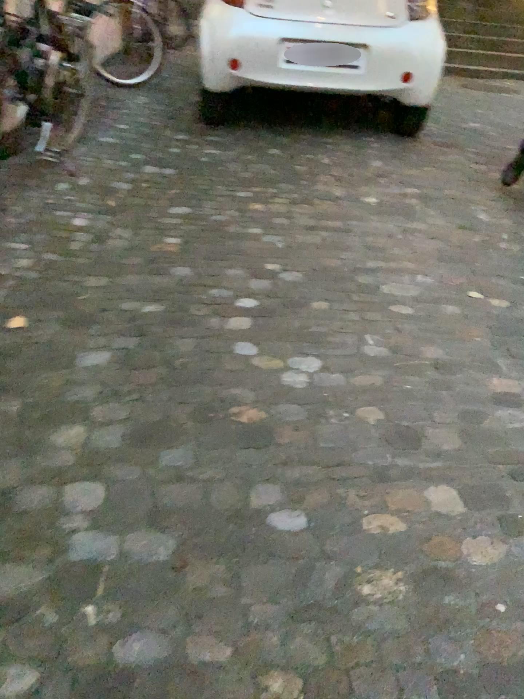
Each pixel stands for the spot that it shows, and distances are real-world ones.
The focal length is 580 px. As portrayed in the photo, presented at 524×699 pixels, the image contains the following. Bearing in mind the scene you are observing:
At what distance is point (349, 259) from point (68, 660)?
1.94 metres

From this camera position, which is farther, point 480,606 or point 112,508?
point 112,508

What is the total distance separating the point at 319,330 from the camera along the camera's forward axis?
6.84ft

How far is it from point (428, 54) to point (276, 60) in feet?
3.32

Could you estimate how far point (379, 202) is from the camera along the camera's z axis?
127 inches

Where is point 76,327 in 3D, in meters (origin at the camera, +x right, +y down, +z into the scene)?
(-0.65, -0.05, 2.03)

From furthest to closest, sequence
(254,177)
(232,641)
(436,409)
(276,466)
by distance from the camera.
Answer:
(254,177)
(436,409)
(276,466)
(232,641)

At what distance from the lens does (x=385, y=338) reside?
206 cm

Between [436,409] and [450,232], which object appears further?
[450,232]

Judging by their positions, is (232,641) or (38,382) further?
(38,382)

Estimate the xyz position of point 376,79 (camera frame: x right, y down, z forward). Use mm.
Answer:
(774, -1758, 3873)

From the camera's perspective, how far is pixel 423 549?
4.38ft

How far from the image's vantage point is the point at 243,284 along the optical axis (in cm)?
234

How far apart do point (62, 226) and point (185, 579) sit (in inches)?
77.0

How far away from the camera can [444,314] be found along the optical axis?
87.8 inches

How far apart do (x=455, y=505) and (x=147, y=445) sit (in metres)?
0.81

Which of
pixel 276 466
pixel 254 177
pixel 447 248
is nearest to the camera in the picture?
pixel 276 466

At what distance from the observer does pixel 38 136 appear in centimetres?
341

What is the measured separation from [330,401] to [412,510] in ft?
1.44

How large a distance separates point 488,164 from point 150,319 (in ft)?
9.81

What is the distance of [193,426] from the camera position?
1637mm

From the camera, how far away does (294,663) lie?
111 centimetres

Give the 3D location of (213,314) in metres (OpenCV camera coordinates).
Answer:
(-0.18, -0.10, 2.14)
